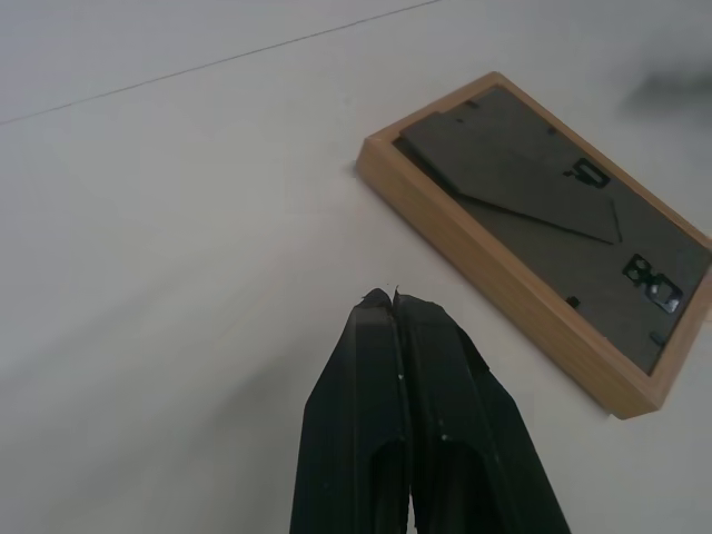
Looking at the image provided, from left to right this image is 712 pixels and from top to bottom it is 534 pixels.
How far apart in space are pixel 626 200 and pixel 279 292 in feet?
0.617

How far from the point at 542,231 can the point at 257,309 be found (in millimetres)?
133

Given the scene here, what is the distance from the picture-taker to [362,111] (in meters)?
0.247

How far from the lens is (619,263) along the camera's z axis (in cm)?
20.6

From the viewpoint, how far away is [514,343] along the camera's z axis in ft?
0.649

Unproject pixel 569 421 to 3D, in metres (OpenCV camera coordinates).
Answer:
(0.091, 0.065, 0.185)

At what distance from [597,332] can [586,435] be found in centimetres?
4.5

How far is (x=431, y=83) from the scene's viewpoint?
0.902 feet

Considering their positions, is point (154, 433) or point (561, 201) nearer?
point (154, 433)

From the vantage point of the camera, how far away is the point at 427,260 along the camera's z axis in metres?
0.210

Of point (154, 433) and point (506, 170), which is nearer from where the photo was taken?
point (154, 433)

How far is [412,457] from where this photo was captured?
0.060m

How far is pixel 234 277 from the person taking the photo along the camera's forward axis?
0.587 ft

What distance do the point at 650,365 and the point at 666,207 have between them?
0.105 metres

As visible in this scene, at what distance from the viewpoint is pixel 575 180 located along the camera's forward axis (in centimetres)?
22.4

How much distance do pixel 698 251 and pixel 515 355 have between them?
12.0cm

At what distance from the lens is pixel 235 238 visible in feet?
0.616

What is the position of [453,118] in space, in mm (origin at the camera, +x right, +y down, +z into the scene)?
(50, -77, 224)

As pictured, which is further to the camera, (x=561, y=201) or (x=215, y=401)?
(x=561, y=201)

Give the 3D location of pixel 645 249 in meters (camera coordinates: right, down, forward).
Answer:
(0.144, -0.010, 0.215)

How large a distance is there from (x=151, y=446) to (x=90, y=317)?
0.052 m
